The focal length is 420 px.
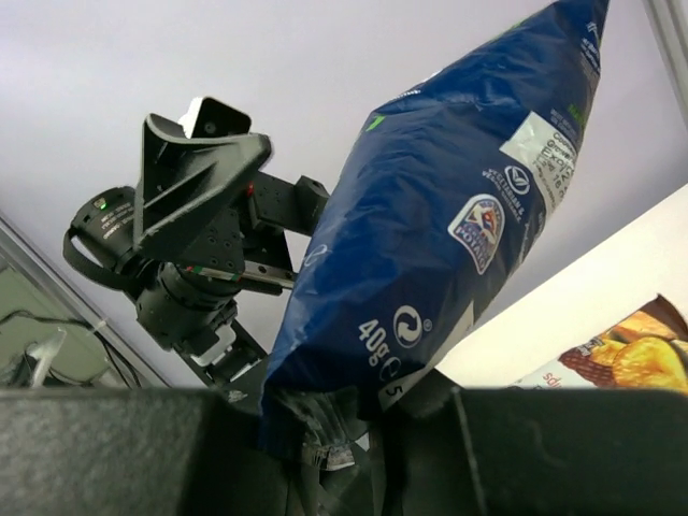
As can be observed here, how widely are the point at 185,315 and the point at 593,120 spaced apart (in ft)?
2.384

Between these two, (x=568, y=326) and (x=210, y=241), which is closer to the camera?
(x=210, y=241)

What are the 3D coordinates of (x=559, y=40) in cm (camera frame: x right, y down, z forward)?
(5.9, -6.2, 11.6)

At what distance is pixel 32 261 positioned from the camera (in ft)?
2.008

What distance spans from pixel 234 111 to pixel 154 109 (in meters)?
0.451

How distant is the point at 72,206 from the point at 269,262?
1.620 ft

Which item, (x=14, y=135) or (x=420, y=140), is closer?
(x=420, y=140)

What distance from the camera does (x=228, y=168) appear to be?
18.2 cm

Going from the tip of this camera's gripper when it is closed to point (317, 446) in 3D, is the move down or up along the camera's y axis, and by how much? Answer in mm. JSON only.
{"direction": "down", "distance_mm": 17}

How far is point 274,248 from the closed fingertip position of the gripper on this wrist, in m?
0.150

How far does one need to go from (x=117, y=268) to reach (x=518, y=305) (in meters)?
0.617

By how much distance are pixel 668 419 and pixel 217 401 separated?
3.7cm

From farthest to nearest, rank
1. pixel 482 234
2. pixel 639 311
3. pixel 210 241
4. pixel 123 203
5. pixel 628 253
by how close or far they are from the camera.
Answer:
pixel 628 253 → pixel 639 311 → pixel 123 203 → pixel 210 241 → pixel 482 234

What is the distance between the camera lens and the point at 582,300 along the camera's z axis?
632 mm

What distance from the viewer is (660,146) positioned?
73.8 centimetres

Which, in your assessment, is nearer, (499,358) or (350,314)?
(350,314)

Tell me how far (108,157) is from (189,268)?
1.610ft

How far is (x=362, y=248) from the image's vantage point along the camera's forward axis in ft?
0.278

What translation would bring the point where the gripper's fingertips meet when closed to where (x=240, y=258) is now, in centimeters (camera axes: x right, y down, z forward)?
(-6.1, -2.2, 9.6)

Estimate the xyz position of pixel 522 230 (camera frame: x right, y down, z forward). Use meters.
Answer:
(0.044, -0.008, 0.105)

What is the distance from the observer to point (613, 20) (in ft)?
2.180

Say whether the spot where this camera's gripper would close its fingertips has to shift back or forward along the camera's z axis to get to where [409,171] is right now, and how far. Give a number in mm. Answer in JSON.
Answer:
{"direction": "back", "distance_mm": 54}

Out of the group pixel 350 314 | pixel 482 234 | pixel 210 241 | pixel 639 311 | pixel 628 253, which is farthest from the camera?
pixel 628 253

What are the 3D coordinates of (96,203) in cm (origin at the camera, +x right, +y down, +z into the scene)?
(-18.4, -4.3, 30.4)

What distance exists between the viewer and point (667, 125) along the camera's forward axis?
0.729 m

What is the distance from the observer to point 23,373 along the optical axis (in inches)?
24.45

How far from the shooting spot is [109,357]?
669mm
